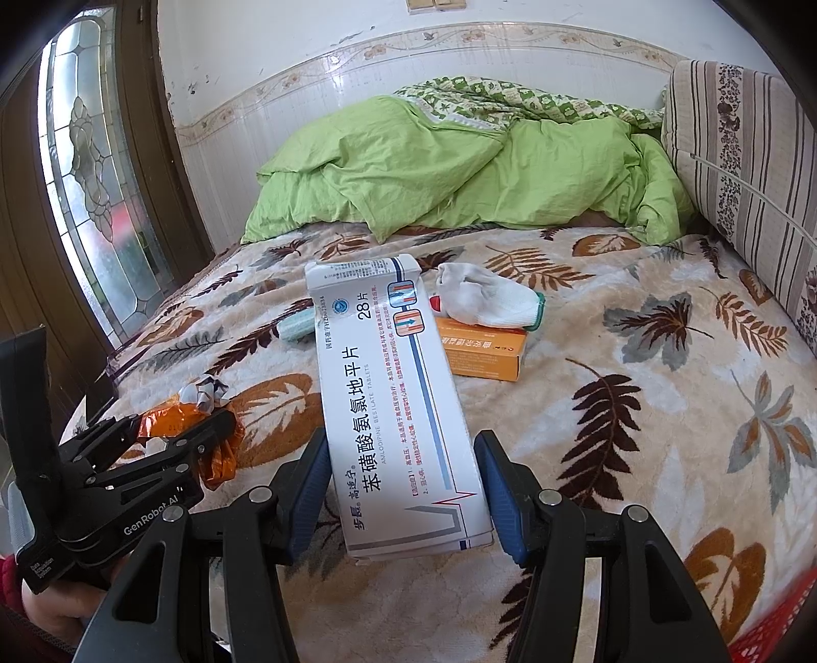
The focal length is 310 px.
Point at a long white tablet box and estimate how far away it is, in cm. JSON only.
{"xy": [393, 403], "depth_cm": 11.2}
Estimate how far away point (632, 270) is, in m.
0.314
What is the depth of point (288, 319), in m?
0.318
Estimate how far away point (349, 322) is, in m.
0.128
